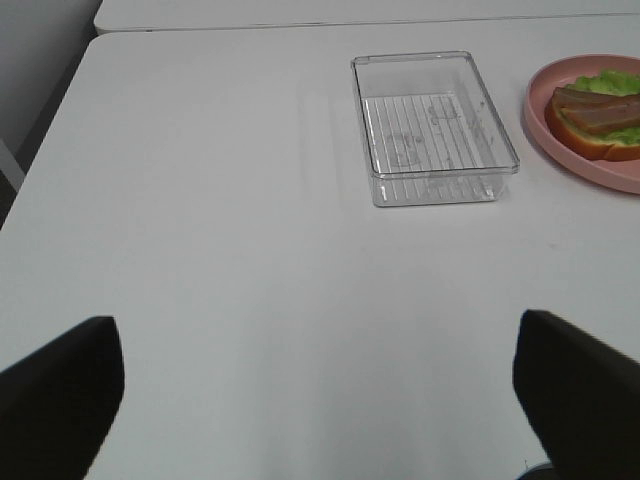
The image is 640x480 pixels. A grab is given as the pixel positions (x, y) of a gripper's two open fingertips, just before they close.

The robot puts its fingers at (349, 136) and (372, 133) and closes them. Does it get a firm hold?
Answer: Yes

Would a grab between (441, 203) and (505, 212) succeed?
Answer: No

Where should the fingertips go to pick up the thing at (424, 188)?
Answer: [[451, 112], [504, 119]]

